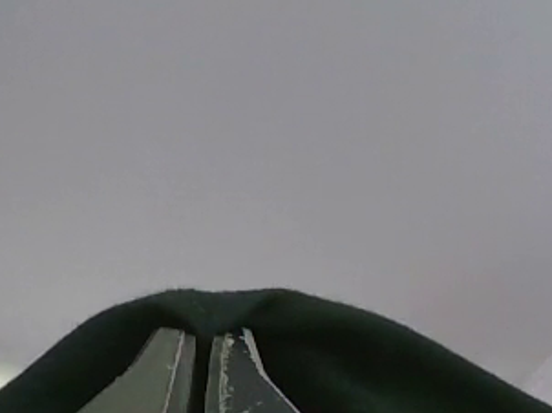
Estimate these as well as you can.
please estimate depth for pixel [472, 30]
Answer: Roughly 746 mm
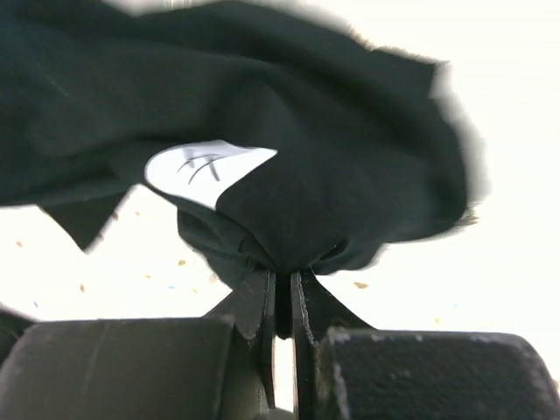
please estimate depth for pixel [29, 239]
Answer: Roughly 440 mm
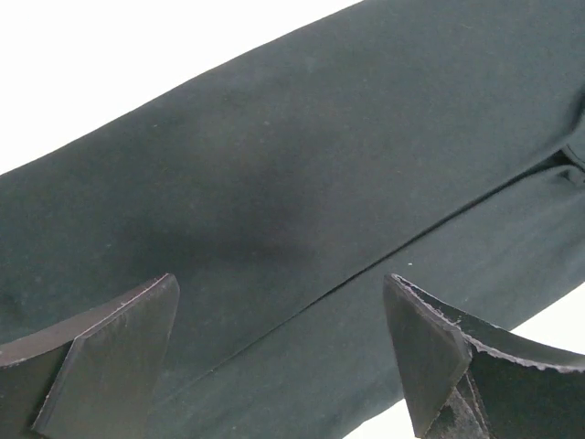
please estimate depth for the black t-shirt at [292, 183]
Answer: Roughly 189 mm
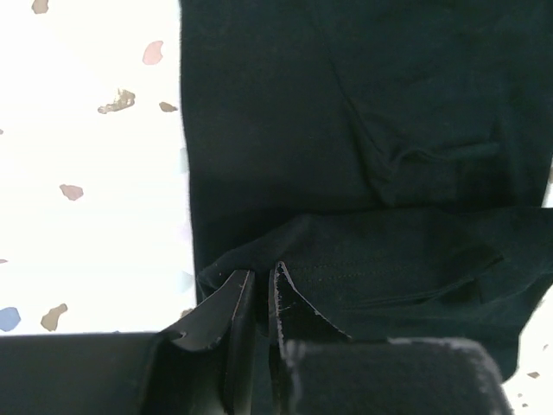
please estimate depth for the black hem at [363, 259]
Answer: Roughly 182 mm
